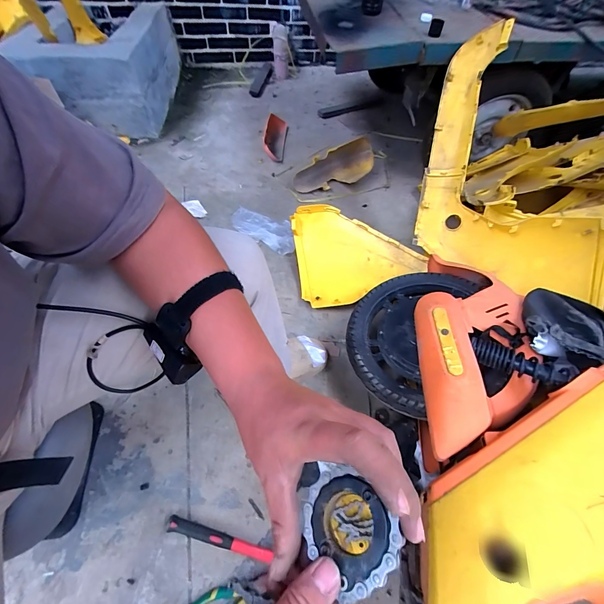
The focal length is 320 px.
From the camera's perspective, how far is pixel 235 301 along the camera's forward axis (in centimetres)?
31.6

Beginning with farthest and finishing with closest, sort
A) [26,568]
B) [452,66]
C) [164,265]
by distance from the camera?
[452,66] > [26,568] > [164,265]

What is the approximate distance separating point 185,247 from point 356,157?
1127 mm

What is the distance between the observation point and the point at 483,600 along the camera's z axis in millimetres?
411

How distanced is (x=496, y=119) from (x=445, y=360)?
1086 mm

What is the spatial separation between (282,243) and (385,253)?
35.1 cm

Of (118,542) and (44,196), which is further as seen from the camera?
(118,542)

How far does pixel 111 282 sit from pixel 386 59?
3.047 ft

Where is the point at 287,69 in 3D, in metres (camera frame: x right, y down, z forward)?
(-0.075, -1.243, 1.685)

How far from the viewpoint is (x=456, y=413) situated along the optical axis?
1.834ft

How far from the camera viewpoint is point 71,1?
4.175 ft

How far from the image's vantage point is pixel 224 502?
693 millimetres

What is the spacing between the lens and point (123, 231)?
293 mm

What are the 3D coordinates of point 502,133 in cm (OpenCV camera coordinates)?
(75.6, -63.8, 117.6)

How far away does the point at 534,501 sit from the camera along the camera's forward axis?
17.78 inches

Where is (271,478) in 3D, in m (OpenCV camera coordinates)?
(-0.022, 0.129, 0.234)

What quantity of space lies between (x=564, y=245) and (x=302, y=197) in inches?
33.83

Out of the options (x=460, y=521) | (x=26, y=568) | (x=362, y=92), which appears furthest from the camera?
(x=362, y=92)

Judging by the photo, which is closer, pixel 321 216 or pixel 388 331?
pixel 388 331

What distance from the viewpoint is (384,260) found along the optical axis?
970 mm

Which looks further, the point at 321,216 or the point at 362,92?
the point at 362,92

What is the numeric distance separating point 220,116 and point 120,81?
1.344 feet

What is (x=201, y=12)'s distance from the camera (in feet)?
5.137
